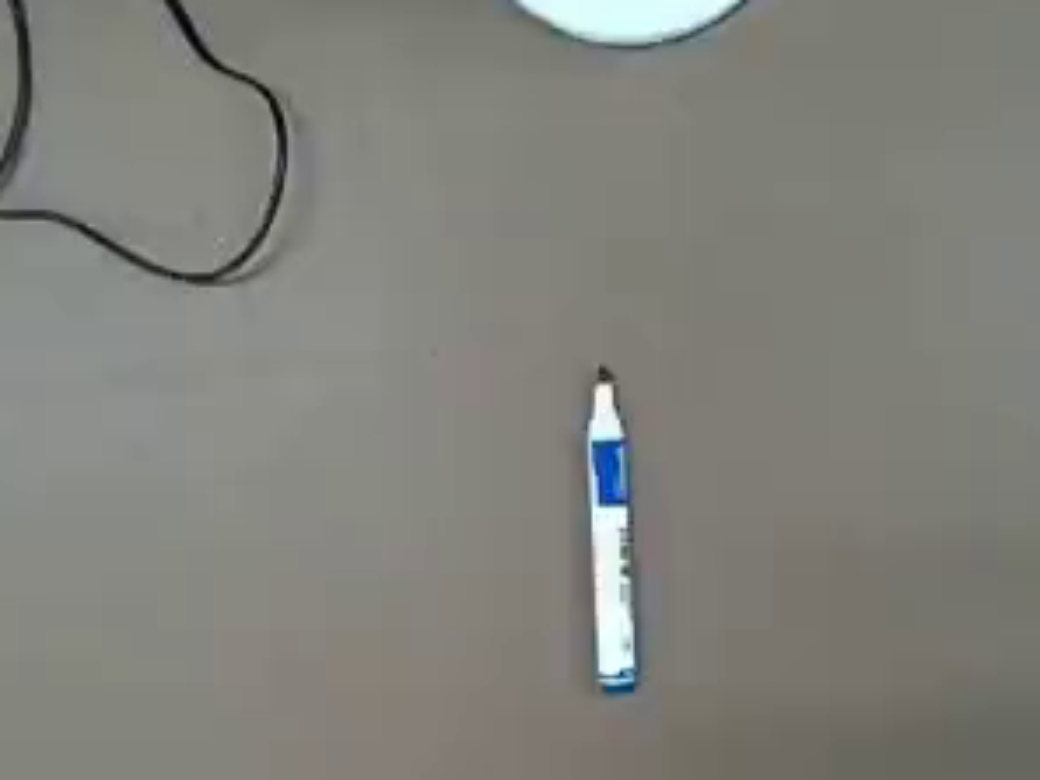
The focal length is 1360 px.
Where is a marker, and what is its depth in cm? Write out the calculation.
Location: (607, 435)
Endpoints: (604, 368), (616, 690)
Size in pixels = √((616 - 604)² + (690 - 368)²) = 322 px
Real size ≈ 13.5 cm
Depth = focal length · real size / size in pixels = 1360 · 13.5 / 322 = 57.0 cm
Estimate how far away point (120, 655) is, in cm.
59.8
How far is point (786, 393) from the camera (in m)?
0.572
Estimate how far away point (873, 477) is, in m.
0.573
